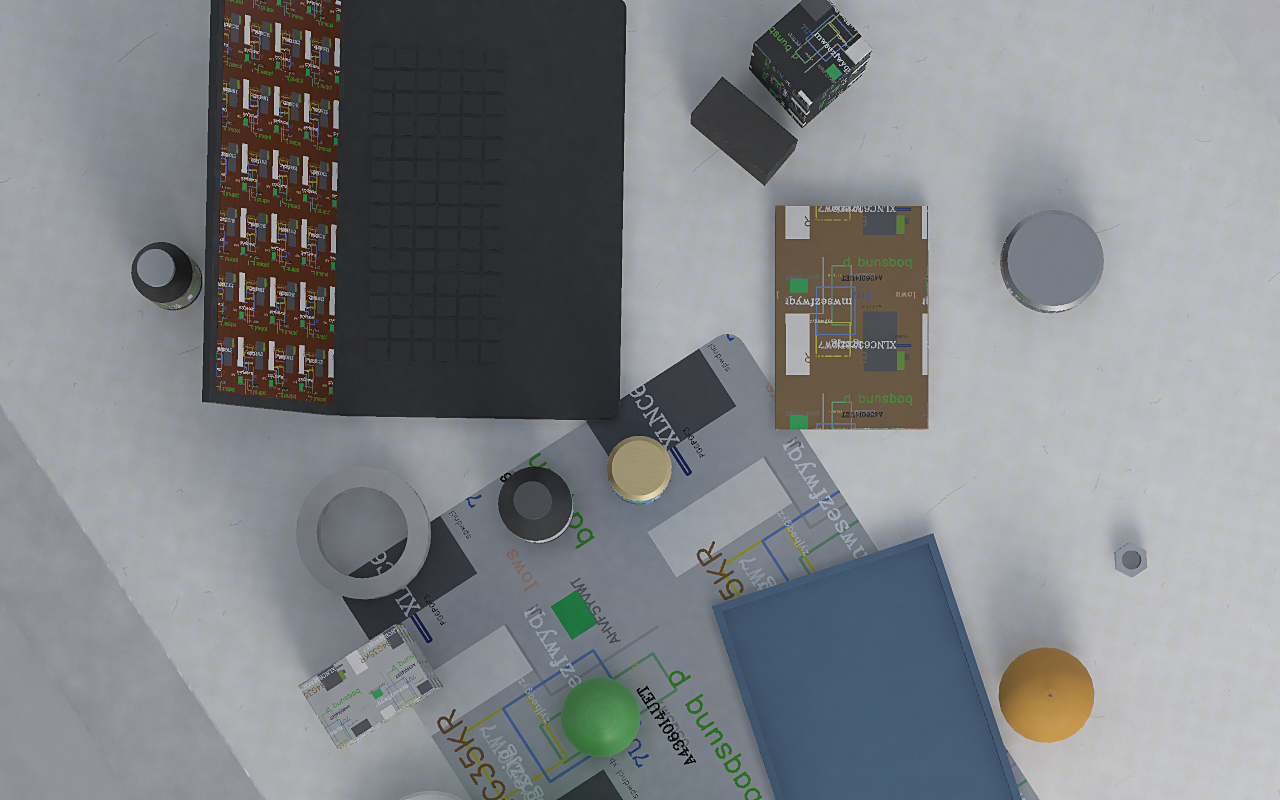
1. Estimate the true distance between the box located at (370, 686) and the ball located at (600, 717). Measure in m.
around 0.22 m
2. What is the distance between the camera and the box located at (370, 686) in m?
around 3.94 m
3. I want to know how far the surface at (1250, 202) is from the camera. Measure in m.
around 4.14 m
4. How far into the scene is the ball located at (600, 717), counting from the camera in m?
around 4.05 m
